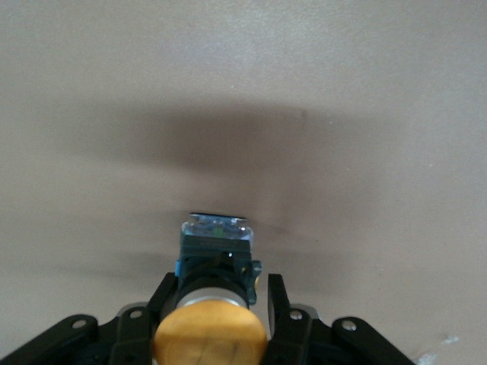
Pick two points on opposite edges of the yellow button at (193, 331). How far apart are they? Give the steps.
True size ≈ 3.5 cm
Edges: (155, 331), (265, 331)
Size in the image = 265 − 155 = 110 px
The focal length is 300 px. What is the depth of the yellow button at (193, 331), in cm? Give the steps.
Distance from the camera = focal length × true size ÷ size in the image = 300 × 3.5 ÷ 110 = 9.5 cm
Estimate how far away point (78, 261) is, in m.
0.177
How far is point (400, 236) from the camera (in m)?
0.168
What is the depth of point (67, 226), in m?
0.170
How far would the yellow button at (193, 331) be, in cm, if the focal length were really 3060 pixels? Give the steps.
Distance from the camera = focal length × true size ÷ size in the image = 3060 × 3.5 ÷ 110 = 97.4 cm
